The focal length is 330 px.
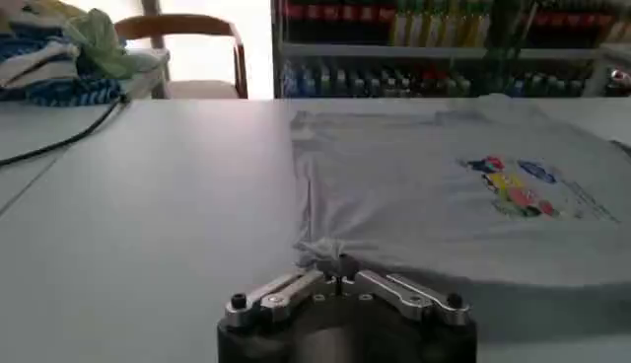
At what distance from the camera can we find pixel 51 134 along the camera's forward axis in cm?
51.8

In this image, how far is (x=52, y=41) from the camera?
656 mm

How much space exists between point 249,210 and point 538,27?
1.58m

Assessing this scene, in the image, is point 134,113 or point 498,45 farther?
point 498,45

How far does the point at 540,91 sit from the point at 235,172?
5.385 ft

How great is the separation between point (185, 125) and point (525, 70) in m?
1.67

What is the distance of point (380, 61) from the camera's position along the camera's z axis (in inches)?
61.79

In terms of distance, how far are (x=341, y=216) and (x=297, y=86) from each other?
1.13m

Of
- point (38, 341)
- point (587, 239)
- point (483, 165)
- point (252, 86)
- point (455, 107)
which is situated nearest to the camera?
point (38, 341)

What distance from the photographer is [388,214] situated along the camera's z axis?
394 millimetres

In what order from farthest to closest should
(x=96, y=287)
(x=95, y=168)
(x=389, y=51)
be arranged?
(x=389, y=51), (x=95, y=168), (x=96, y=287)

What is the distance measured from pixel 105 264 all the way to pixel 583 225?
0.53m

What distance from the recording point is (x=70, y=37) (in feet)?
2.26

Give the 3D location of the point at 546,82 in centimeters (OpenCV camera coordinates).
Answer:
(108.0, -48.4, 151.3)

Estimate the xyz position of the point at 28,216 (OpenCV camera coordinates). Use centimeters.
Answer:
(-32.6, 3.5, 36.5)

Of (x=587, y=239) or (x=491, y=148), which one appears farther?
(x=491, y=148)

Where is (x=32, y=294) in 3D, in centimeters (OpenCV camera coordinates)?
(-25.2, 9.6, 28.6)

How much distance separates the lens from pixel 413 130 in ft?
1.91

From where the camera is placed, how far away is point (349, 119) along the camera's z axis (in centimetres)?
60.4

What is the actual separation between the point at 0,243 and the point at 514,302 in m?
0.51

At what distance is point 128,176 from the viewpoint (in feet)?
1.43

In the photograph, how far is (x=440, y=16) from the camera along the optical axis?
1302 mm

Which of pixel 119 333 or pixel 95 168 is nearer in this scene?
pixel 119 333
